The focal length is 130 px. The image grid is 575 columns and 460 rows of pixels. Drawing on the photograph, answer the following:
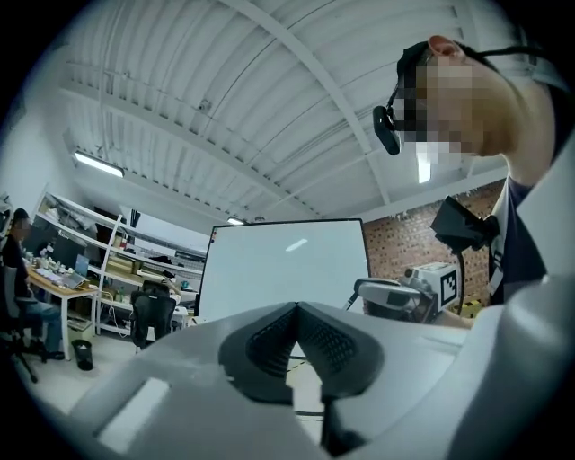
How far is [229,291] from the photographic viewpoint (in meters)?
0.83

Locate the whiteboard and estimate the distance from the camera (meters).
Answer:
(278,269), 0.841 meters

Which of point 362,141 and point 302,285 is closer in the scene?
point 302,285

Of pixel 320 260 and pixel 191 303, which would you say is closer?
pixel 320 260

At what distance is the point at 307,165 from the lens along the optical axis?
5.794 ft

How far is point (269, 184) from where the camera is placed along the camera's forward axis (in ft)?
6.63

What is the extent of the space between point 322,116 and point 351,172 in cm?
94.5

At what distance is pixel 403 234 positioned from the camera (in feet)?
6.04

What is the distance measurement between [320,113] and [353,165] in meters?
0.88

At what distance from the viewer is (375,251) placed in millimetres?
2131

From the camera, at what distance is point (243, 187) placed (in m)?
2.18

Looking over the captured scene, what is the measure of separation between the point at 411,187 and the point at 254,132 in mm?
2612

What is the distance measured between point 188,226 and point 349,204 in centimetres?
367.2

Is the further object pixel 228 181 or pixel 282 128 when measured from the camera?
pixel 228 181

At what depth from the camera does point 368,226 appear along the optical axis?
7.740ft

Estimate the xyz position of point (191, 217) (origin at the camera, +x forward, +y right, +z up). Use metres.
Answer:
(2.727, -2.300, 0.376)

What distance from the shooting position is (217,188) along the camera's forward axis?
2174mm

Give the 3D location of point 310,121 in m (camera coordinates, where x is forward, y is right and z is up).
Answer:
(1.200, 0.208, 1.205)
